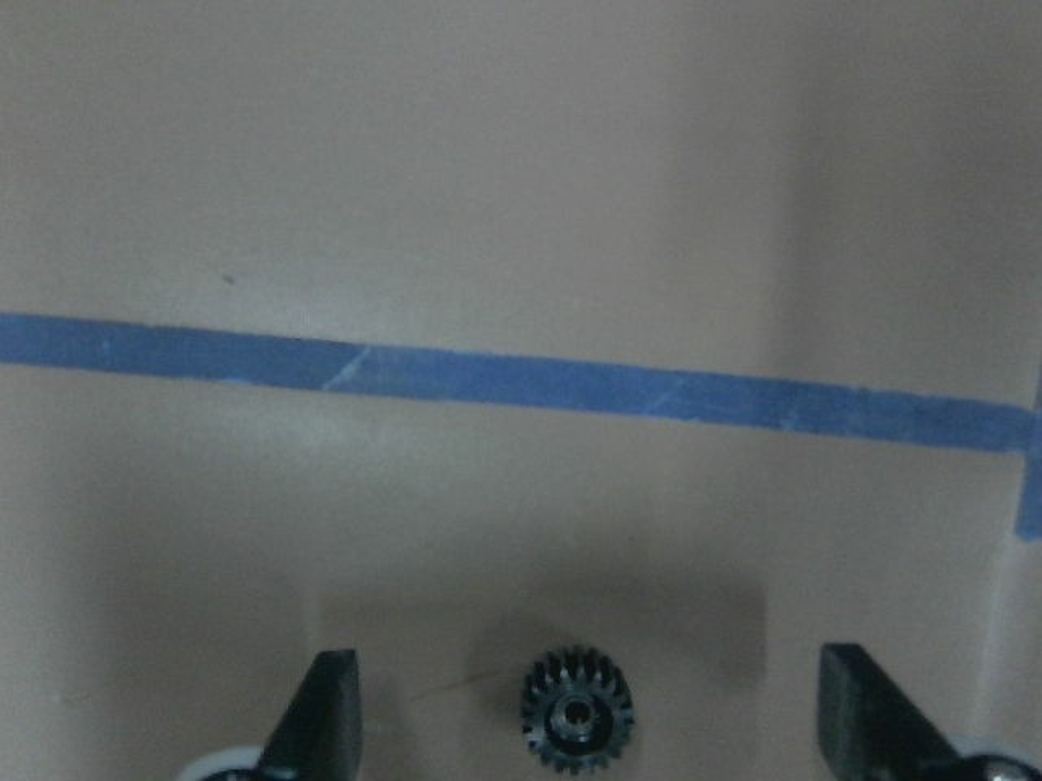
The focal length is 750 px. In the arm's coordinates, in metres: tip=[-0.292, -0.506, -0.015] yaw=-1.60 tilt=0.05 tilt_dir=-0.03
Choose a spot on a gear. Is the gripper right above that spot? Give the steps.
Gear: at (578, 716)
Going straight down, the gripper lands at: (584, 664)
Gap right in the image ≈ -0.002 m
Gap up in the image ≈ -0.007 m
Image right, in the arm's axes = (cos(yaw), sin(yaw)) = (cos(-1.60), sin(-1.60)) = (-0.029, -1.000)
Image up, in the arm's axes = (-sin(yaw), cos(yaw)) = (1.000, -0.029)
Move = gap right × image right + gap up × image up = -0.002 × (-0.029, -1.000) + (-0.007) × (1.000, -0.029) = (-0.007, 0.002) m
Target = tip + move = (-0.292, -0.506) + (-0.007, 0.002) = (-0.299, -0.504) m
Length of the move = √((-0.007)² + 0.002²) = 0.007 m
Lined up (within 0.02 m)? 0.007 < 0.02, so yes
